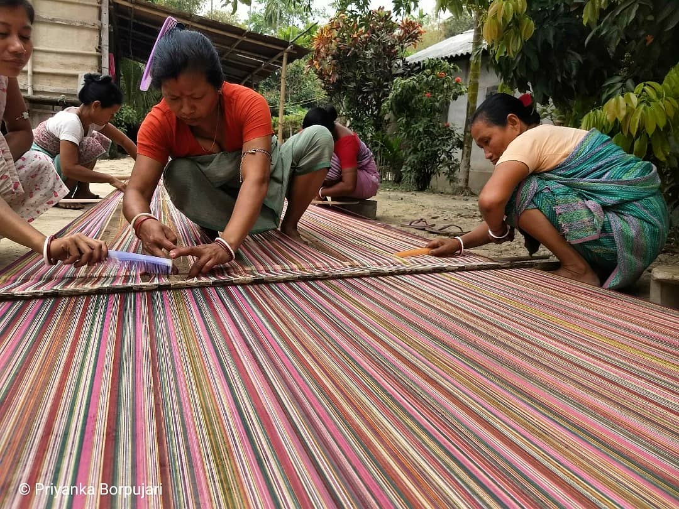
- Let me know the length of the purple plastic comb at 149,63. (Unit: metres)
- 0.196 metres
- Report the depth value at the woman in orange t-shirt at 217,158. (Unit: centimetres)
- 182.0 centimetres
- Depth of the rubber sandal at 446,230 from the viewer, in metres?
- 2.875 metres
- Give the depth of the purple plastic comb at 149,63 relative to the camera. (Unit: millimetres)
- 1563 millimetres
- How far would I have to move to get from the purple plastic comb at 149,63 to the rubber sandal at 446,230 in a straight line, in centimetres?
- 164.4 centimetres
